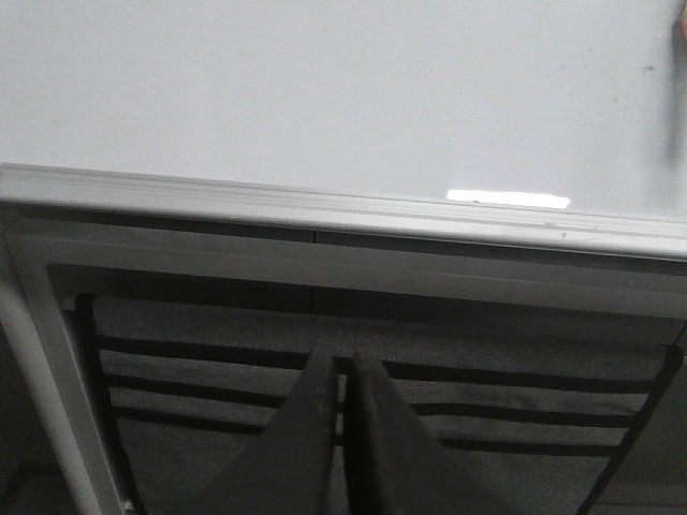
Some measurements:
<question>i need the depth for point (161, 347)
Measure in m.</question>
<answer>0.376 metres.</answer>
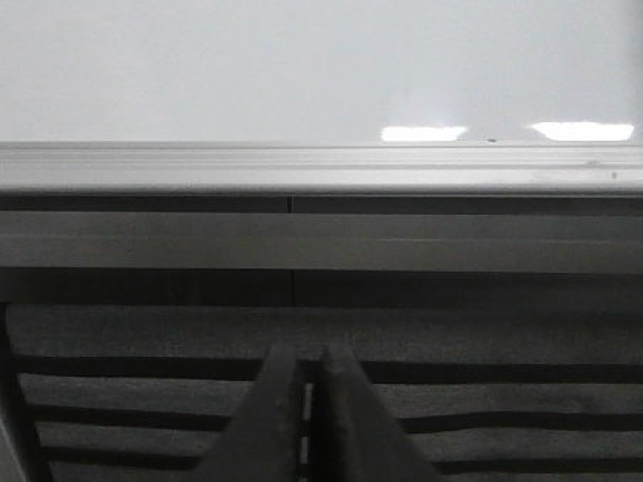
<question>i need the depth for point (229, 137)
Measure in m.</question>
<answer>0.268 metres.</answer>
